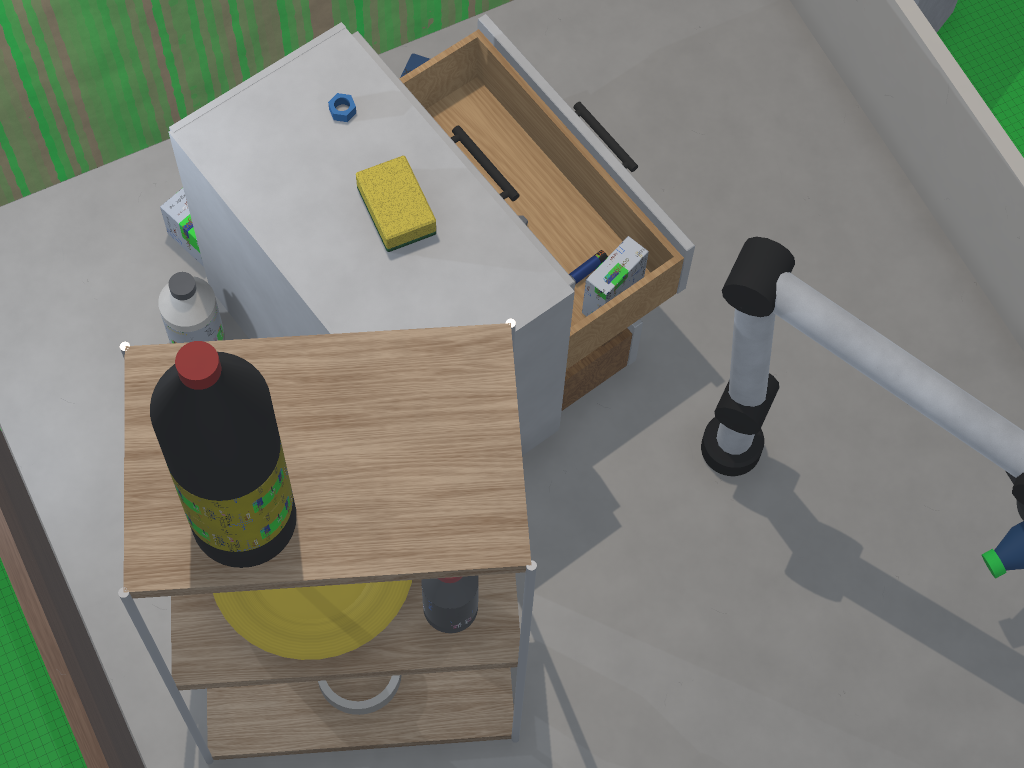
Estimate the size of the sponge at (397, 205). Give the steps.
True span ≈ 9.0 cm
Edge pixels: (378, 164), (414, 242)
Span in the image = √((414 - 378)² + (242 - 164)²) = 86 px
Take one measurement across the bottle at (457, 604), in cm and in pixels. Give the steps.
True span ≈ 5.1 cm
Edge pixels: (423, 606), (477, 603)
Span in the image = √((477 - 423)² + (606 - 603)²) = 54 px
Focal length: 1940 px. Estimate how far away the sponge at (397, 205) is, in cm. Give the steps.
Depth = focal length × true span / span in the image = 1940 × 9.0 / 86 = 203.0 cm
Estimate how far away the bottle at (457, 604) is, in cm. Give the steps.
Depth = focal length × true span / span in the image = 1940 × 5.1 / 54 = 183.2 cm
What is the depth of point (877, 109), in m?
2.452
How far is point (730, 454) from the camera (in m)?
2.253
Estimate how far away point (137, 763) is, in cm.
259.2
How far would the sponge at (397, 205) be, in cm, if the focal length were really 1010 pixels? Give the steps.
Depth = focal length × true span / span in the image = 1010 × 9.0 / 86 = 105.7 cm
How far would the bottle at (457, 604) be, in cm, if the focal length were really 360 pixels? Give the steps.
Depth = focal length × true span / span in the image = 360 × 5.1 / 54 = 34.0 cm
